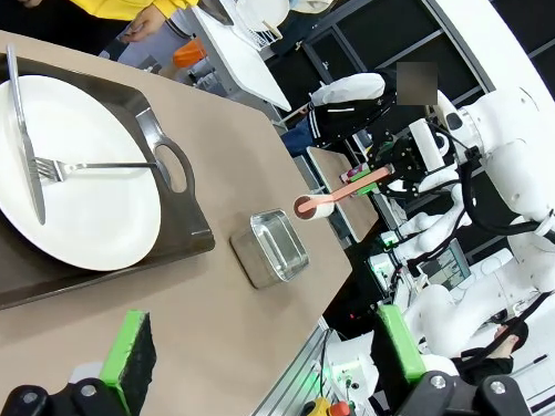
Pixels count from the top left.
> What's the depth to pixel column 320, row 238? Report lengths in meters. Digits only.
1.115
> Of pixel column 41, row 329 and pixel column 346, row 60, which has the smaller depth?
pixel column 41, row 329
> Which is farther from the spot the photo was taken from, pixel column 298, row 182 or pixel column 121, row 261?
pixel column 298, row 182
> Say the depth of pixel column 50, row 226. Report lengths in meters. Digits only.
0.348
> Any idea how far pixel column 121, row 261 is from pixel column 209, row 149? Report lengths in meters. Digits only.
0.426
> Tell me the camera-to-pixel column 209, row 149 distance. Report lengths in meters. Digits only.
0.784
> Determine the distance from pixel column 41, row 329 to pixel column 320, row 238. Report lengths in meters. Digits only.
0.879
